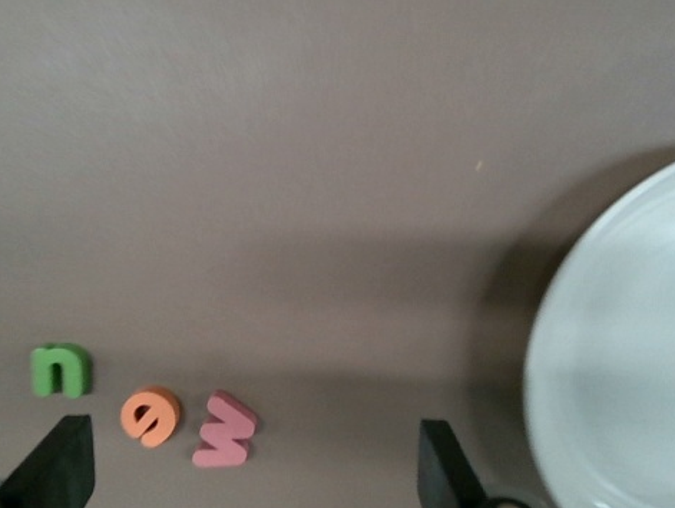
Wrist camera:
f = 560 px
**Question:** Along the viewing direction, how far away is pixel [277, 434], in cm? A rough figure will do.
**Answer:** 27

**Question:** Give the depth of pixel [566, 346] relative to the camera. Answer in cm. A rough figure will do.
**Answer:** 25

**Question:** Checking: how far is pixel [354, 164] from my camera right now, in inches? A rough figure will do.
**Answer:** 10

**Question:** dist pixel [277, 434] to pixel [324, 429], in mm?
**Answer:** 23

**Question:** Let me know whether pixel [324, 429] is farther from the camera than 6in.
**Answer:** Yep.

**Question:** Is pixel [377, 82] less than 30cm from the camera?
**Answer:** Yep.

